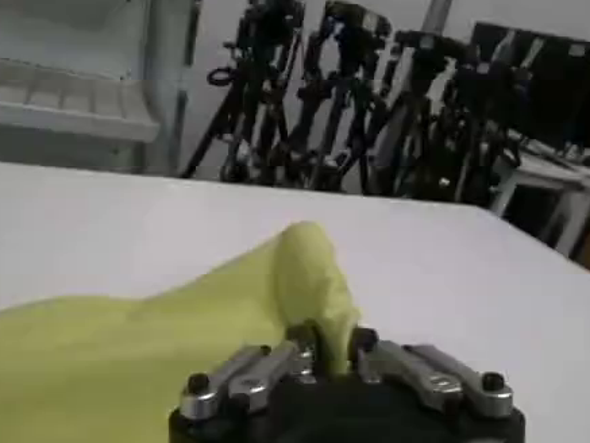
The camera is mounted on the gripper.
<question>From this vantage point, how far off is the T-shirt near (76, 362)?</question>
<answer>0.237 meters</answer>
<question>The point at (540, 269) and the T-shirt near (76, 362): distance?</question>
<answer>0.552 meters</answer>
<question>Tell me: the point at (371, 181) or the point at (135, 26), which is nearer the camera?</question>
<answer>the point at (135, 26)</answer>
